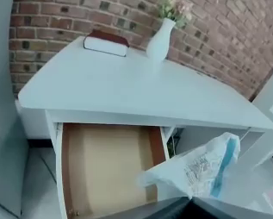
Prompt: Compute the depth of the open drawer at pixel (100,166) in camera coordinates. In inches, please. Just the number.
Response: 17

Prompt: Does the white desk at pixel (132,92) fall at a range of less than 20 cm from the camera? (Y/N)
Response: N

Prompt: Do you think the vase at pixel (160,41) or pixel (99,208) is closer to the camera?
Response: pixel (99,208)

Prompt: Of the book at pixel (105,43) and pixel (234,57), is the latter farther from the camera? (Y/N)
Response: Y

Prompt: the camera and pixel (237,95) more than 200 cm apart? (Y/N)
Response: N

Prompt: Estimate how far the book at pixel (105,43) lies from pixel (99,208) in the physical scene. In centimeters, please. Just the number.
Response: 56

